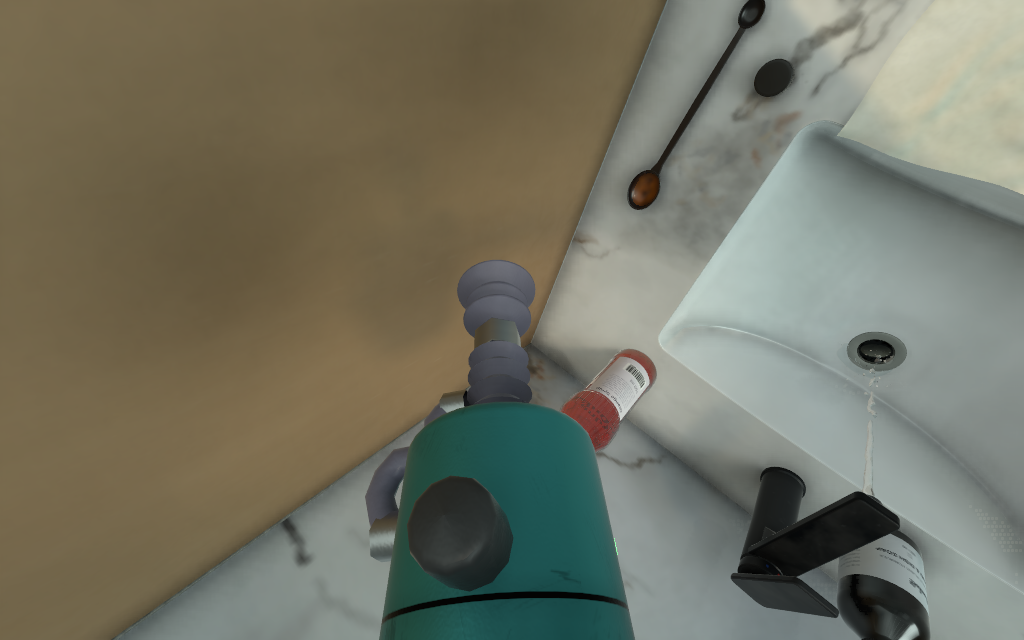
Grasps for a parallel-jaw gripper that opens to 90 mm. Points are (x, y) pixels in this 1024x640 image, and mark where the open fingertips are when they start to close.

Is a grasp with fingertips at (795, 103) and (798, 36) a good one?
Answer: No

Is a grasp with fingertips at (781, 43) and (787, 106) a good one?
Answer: Yes

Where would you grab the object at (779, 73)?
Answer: [[760, 108], [792, 44]]

